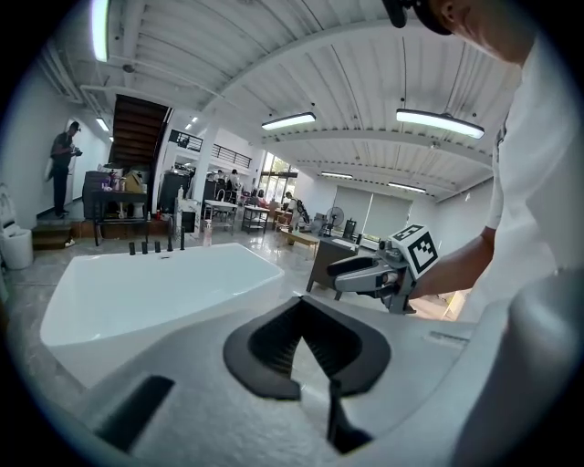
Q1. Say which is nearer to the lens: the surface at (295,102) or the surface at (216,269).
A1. the surface at (216,269)

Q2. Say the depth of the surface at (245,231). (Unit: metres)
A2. 4.1 m

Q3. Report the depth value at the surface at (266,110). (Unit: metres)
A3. 2.3 m

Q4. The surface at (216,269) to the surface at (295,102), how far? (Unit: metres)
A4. 2.8 m

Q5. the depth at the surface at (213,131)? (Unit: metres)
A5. 2.5 m

